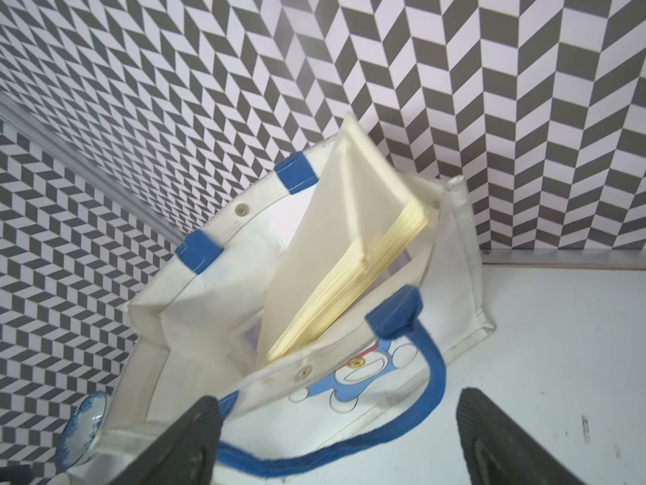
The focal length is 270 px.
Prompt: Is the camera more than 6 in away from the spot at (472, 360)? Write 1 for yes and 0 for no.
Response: 1

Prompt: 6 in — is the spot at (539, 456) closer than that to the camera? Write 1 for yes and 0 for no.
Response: 1

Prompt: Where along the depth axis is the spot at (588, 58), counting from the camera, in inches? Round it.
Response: 8 in

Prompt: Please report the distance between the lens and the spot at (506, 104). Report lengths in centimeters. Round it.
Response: 25 cm

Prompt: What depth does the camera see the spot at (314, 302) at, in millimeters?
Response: 181 mm

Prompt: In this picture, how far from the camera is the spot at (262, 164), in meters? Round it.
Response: 0.41 m

